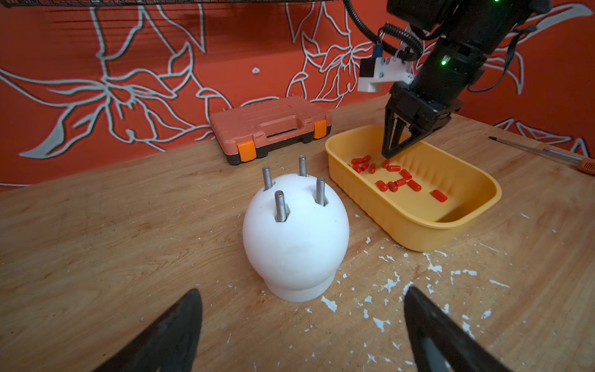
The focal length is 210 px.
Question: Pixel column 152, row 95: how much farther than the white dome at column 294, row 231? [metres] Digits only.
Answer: 0.294

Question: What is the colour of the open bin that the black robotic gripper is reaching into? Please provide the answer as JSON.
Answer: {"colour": "yellow"}

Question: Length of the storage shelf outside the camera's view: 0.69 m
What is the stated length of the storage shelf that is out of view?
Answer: 0.69 m

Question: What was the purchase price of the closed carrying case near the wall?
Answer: The photo cannot show its price.

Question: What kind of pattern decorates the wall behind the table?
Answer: White floral line drawings

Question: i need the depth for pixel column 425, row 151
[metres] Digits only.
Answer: 0.367

